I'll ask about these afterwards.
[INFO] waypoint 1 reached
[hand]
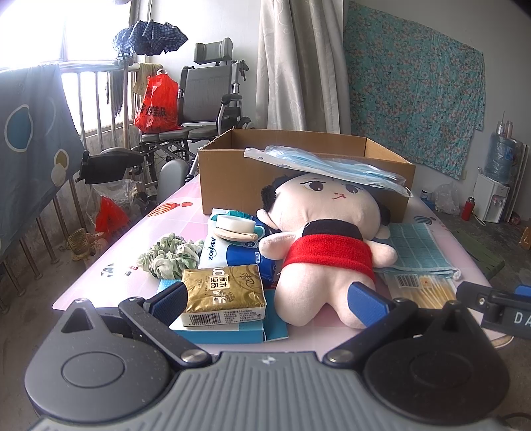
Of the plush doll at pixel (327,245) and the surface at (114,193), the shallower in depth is the plush doll at pixel (327,245).
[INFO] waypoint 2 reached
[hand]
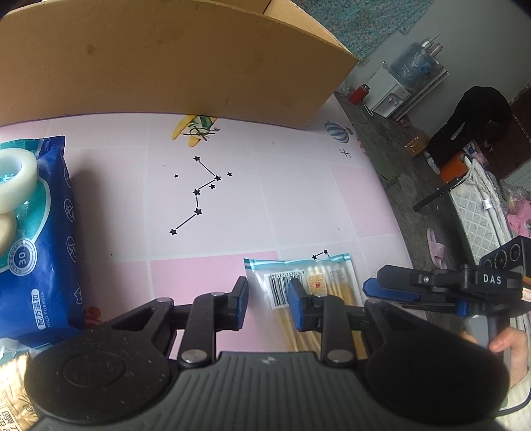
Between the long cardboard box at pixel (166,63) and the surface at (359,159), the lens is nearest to the long cardboard box at pixel (166,63).
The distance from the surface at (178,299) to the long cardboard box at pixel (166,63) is 0.19 metres.
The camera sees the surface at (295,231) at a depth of 0.23 metres.
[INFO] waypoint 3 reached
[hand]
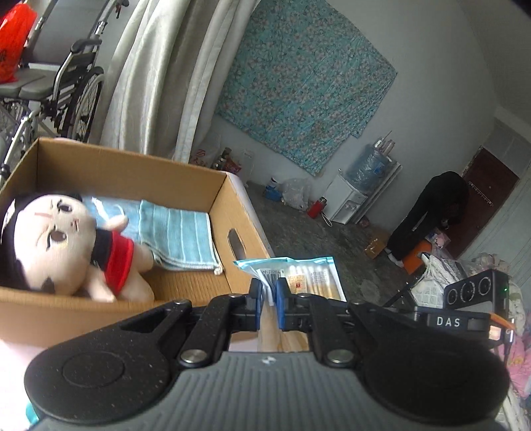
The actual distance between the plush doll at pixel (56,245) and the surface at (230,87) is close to 1.42 metres.
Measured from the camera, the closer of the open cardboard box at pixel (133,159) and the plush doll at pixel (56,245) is the plush doll.
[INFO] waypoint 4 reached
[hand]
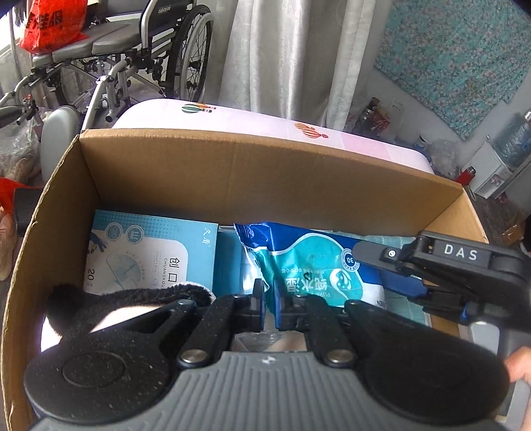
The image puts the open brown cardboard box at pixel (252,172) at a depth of 0.18 metres.
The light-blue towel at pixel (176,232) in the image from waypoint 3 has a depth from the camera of 0.42 metres.
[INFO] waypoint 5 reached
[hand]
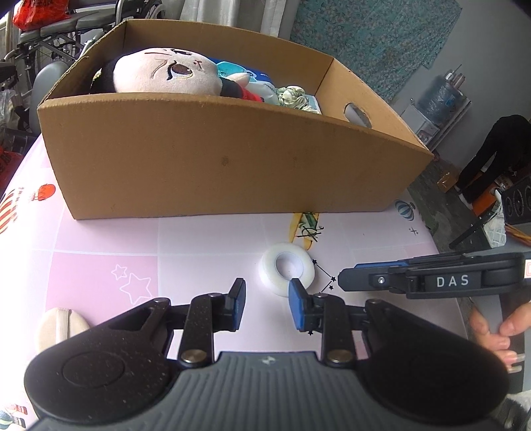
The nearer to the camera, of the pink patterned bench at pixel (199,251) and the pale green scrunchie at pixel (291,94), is the pink patterned bench.
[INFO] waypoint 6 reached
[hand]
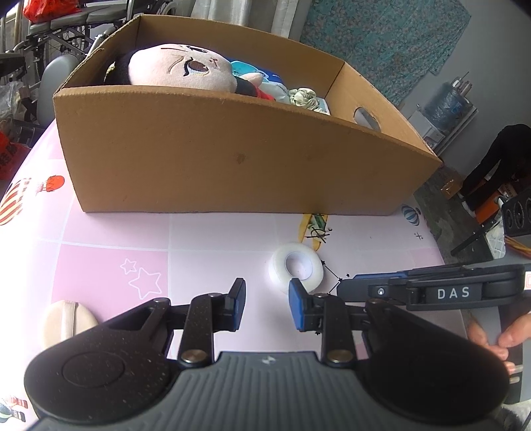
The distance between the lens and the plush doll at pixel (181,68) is 0.17 metres.
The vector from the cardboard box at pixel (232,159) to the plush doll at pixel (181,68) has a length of 0.10 metres.
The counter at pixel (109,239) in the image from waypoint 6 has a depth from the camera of 0.17 metres.
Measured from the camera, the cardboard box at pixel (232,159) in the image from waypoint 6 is 0.17 metres away.
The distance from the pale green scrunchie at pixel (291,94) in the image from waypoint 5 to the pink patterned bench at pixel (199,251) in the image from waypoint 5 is 0.25 metres.
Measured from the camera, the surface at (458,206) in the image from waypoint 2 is 1.10 metres away.
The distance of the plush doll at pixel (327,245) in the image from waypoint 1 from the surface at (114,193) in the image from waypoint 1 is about 1.48 metres.
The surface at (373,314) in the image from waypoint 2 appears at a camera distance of 0.08 metres.
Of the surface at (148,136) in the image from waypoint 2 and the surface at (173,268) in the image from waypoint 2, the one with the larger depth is the surface at (148,136) in the image from waypoint 2.
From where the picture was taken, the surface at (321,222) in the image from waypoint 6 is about 0.26 metres away.
